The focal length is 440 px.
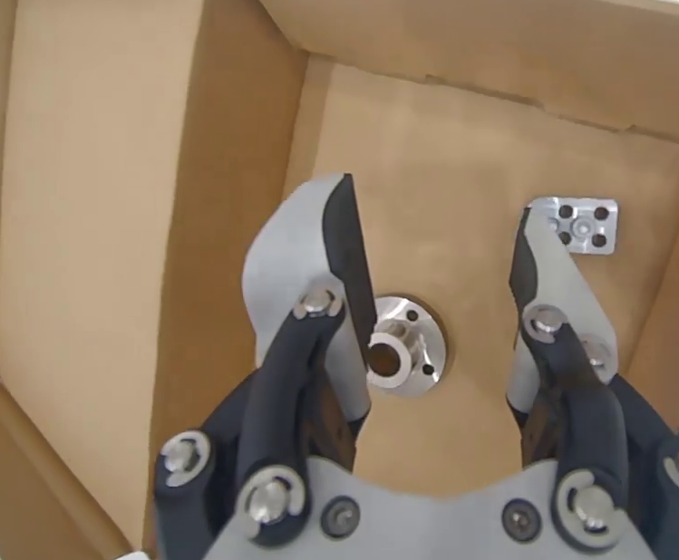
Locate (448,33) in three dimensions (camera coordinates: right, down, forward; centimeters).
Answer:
(4.0, -9.3, 15.0)

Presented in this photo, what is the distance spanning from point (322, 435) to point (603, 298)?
163mm

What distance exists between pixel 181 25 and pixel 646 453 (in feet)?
0.692

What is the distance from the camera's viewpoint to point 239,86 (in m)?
0.198

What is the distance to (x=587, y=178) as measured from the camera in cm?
17.8

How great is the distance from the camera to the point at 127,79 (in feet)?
0.684

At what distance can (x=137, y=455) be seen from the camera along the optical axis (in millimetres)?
248

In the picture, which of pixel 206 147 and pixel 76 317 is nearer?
pixel 206 147

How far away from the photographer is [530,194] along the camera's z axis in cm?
19.2

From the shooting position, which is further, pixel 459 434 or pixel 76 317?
pixel 76 317

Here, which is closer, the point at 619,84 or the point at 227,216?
the point at 619,84

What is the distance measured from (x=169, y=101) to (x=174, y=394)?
0.145m

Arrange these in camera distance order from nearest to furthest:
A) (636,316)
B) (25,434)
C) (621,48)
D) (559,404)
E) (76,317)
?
(559,404)
(621,48)
(636,316)
(76,317)
(25,434)

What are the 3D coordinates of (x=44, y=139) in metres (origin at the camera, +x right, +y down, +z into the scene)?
(-0.172, -0.082, 0.266)

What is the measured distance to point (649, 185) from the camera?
0.167 meters

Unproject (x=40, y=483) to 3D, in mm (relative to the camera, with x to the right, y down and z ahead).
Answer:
(-173, 117, 287)

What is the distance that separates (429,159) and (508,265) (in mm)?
66

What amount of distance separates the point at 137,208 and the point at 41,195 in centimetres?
10.5

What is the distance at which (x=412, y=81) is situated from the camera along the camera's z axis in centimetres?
20.2

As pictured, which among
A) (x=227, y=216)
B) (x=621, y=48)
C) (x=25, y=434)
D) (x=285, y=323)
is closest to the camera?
(x=285, y=323)

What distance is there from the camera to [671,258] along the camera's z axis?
168 millimetres

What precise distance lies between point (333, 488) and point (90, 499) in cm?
26.9

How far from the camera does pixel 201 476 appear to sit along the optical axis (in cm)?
7.9
